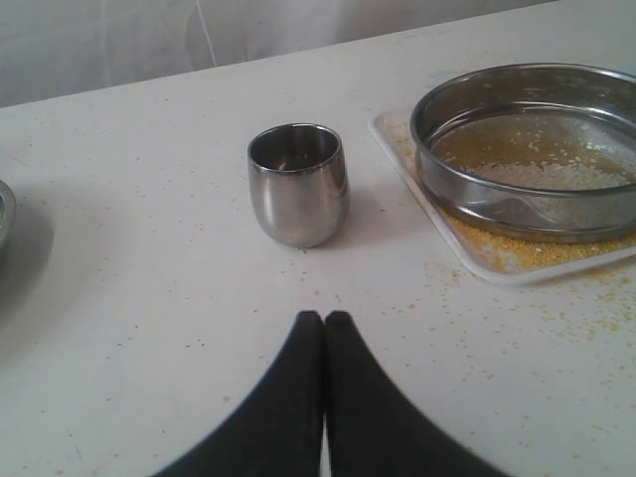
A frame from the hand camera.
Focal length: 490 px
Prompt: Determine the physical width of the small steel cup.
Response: approx. 0.069 metres

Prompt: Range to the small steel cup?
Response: approx. 0.321 metres

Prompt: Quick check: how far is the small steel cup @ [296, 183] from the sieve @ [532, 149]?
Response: approx. 0.241 metres

